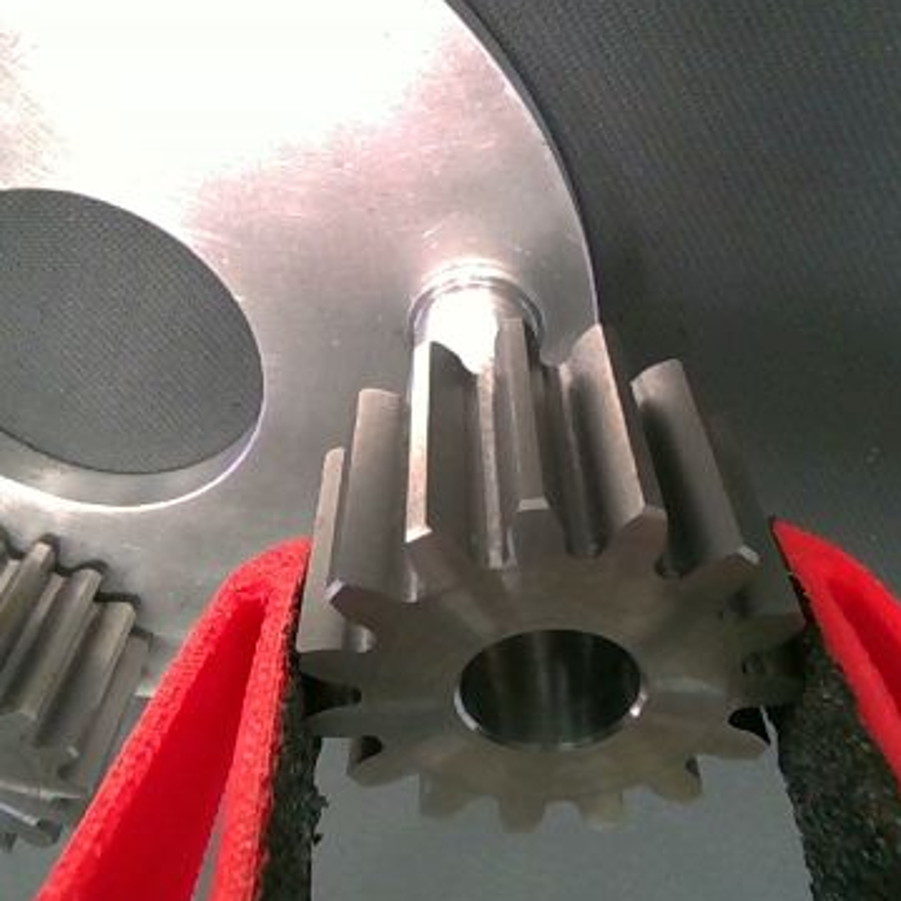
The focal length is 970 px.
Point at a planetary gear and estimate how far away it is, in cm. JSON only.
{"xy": [550, 613], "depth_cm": 7.5}
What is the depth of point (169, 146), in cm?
10.9
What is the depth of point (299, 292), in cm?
11.8
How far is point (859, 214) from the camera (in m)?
0.116
